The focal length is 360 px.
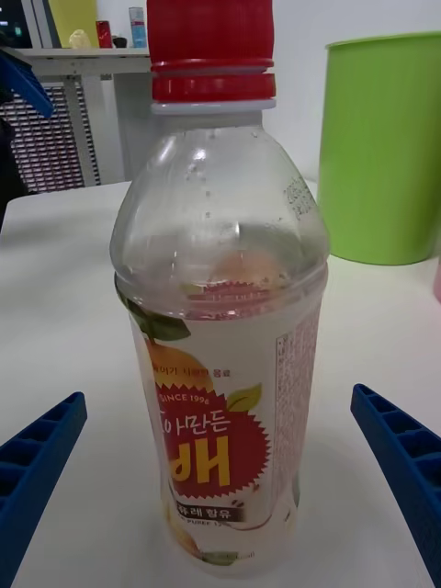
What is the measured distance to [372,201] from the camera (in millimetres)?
390

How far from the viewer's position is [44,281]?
16.44 inches

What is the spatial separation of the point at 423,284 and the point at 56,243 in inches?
18.67

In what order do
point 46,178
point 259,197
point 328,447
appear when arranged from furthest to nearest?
point 46,178 → point 328,447 → point 259,197

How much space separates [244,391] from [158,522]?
121 mm

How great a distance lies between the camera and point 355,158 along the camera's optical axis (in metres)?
0.382

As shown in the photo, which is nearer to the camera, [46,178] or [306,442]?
[306,442]

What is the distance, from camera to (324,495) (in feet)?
0.619

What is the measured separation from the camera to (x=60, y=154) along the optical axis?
2.537m

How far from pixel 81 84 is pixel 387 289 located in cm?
146.1

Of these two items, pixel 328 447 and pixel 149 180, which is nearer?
pixel 149 180

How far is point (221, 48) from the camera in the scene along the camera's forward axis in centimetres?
7.8

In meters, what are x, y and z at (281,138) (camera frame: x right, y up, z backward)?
(0.152, 0.372, -0.843)

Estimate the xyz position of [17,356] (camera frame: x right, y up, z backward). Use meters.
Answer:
(-0.167, -0.050, -0.301)

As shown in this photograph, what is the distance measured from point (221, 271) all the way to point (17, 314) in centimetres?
33.7

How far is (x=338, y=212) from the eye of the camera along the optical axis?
0.421 metres

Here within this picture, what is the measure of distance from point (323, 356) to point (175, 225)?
8.95 inches

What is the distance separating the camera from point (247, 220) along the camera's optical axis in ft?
0.286

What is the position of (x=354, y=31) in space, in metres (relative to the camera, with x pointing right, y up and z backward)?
(0.229, 0.443, -0.595)

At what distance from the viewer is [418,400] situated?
0.242 metres

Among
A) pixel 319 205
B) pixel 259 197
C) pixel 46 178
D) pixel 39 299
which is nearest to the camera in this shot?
pixel 259 197

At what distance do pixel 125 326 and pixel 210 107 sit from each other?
272mm

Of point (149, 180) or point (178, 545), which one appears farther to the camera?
point (178, 545)
